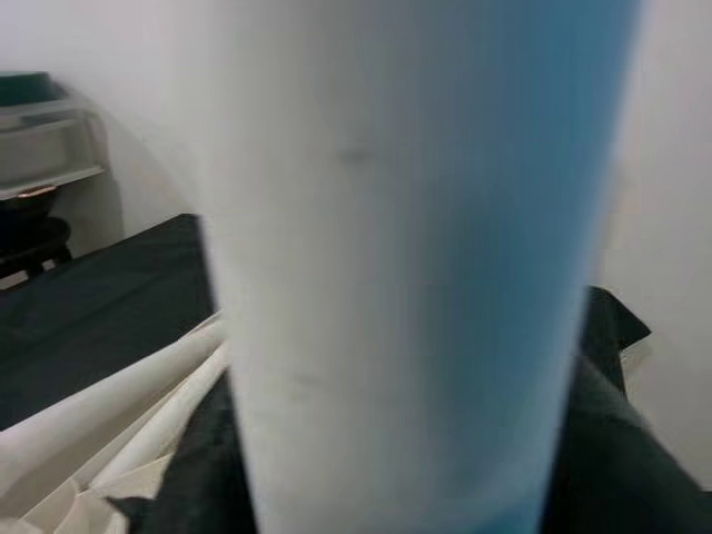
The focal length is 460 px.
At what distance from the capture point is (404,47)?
45 millimetres

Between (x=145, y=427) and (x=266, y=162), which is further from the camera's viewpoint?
(x=145, y=427)

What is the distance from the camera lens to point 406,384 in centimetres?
6.1

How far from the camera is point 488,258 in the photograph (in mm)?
56

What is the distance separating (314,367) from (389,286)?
0.64 inches

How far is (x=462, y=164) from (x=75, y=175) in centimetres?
100.6

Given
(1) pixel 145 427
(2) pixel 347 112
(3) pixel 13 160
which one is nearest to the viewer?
(2) pixel 347 112

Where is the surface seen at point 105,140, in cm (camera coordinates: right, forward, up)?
(-51.7, 89.4, 25.6)

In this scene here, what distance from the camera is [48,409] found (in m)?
0.354

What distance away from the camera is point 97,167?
2.972 feet

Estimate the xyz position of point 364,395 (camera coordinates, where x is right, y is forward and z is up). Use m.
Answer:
(0.000, 0.062, -0.017)

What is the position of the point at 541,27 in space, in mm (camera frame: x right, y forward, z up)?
(19, 47, 26)

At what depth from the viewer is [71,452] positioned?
353 millimetres

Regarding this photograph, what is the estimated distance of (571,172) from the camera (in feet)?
0.187

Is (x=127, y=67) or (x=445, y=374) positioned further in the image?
(x=127, y=67)

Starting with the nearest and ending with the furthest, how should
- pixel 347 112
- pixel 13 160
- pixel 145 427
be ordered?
pixel 347 112
pixel 145 427
pixel 13 160

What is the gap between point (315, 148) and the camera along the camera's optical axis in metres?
0.050

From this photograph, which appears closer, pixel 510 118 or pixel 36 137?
pixel 510 118

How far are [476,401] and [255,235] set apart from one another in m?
0.038

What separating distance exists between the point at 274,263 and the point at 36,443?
381mm

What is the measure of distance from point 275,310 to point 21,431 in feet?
1.238

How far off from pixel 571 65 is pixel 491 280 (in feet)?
0.087

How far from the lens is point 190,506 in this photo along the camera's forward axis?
62mm
